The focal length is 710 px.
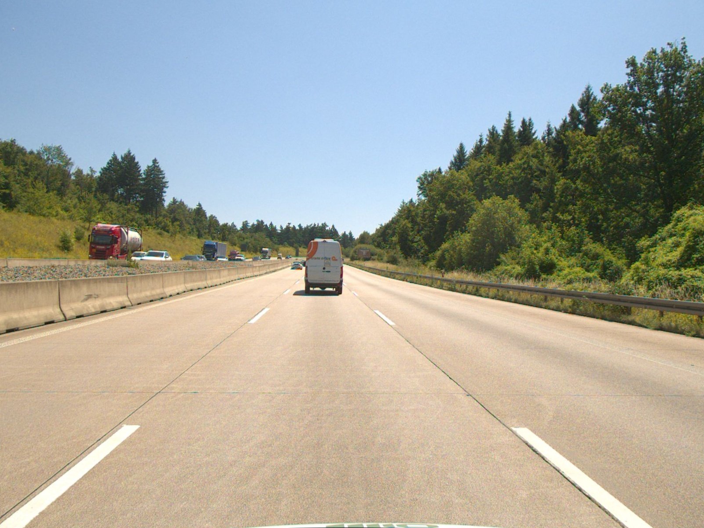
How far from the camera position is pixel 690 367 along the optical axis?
11123 mm

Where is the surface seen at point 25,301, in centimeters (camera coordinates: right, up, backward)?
(-748, -81, -1622)

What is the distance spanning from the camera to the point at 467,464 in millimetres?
5567

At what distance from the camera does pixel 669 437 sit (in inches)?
256

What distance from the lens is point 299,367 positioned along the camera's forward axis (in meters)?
10.5

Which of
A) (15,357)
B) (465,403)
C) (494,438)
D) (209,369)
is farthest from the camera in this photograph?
(15,357)

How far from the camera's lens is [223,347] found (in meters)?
12.9

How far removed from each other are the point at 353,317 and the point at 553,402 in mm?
12442

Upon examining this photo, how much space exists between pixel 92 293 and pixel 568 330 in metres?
13.3

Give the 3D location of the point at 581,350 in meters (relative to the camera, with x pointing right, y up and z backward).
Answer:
(4.27, -1.53, -13.33)

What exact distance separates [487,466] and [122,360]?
7300mm

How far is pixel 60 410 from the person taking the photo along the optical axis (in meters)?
7.39

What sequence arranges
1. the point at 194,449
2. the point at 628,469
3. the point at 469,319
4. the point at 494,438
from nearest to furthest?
1. the point at 628,469
2. the point at 194,449
3. the point at 494,438
4. the point at 469,319

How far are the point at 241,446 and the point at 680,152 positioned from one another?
57653 millimetres

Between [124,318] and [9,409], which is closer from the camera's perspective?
[9,409]

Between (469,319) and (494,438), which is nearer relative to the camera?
(494,438)

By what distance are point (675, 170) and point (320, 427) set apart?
5423cm

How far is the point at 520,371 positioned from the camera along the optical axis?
10480 millimetres

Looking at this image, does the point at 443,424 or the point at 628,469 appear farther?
the point at 443,424

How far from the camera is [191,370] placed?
10099 mm

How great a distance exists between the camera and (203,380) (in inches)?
366

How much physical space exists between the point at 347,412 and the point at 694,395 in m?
4.34

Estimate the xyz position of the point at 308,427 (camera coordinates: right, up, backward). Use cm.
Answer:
(-42, -147, -673)
